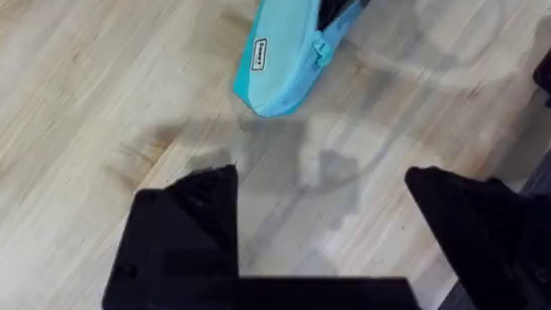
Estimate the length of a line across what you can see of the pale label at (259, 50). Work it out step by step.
True size ~ 3.3 cm
Endpoints: (257, 69), (261, 38)
Size in the image = sqrt((261 - 257)**2 + (69 - 38)**2) = 31 px
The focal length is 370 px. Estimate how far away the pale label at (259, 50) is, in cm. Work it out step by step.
Distance from the camera = focal length * true size / size in the image = 370 * 3.3 / 31 = 39.4 cm
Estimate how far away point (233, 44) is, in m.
0.43
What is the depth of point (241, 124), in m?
0.43
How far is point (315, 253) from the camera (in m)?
0.42
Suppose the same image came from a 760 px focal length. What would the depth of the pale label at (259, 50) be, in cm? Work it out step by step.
Distance from the camera = focal length * true size / size in the image = 760 * 3.3 / 31 = 80.9 cm
